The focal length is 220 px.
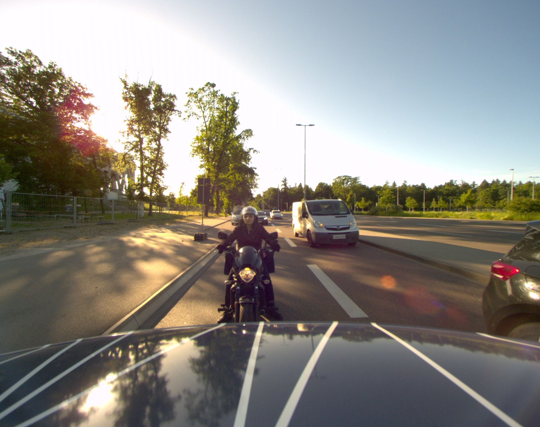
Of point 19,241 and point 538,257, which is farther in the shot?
point 19,241

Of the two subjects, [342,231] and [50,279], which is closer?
[50,279]

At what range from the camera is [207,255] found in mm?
7433

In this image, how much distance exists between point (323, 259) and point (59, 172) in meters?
30.5

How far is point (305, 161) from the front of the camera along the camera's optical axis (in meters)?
27.8

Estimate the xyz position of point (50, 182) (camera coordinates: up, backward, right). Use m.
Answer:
(3.52, -23.65, -24.80)

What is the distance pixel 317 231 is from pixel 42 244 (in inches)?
435

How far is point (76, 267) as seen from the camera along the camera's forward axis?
217 inches

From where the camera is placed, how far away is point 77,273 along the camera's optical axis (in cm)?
508

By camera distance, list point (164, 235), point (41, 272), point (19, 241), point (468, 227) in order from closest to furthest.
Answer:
point (41, 272), point (19, 241), point (164, 235), point (468, 227)

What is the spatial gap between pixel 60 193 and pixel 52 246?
23275 mm

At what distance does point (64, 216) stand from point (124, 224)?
360 inches

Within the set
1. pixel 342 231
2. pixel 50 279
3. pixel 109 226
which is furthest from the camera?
pixel 109 226

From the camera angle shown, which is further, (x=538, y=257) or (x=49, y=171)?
(x=49, y=171)

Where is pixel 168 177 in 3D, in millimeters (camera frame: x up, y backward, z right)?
(5890, -34782, -16518)

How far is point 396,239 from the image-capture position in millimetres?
10277

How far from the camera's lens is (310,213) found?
10.2 meters

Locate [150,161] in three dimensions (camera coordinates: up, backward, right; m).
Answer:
(6.72, -27.45, -15.35)

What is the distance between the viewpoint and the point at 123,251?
777 centimetres

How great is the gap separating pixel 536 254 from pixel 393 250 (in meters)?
6.52

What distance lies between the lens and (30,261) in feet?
19.5

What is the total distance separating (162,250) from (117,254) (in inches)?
55.7

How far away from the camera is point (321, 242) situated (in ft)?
27.1
